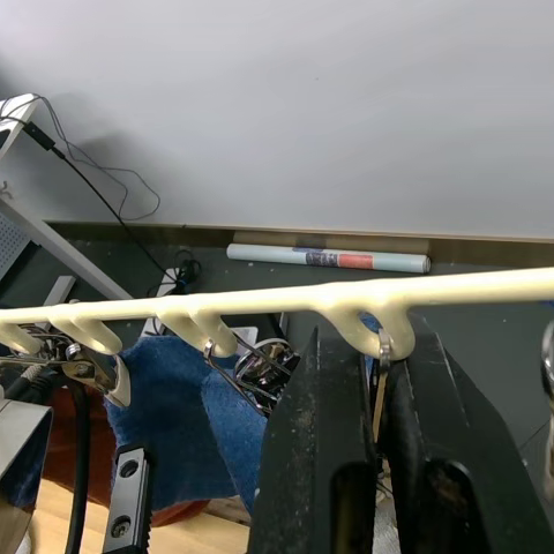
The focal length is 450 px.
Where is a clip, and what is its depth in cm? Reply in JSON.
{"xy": [382, 347], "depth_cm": 7.3}
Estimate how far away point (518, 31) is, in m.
0.700
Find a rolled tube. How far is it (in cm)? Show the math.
Pixel: (328, 255)
Endpoints: (226, 252), (429, 264)
Size in the image = √((429 − 226)² + (264 − 252)²) = 203 px
True size ≈ 59.6 cm
Depth = focal length × true size / size in the image = 450 × 59.6 / 203 = 132.1 cm
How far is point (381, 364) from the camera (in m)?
0.074
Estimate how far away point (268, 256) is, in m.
1.317
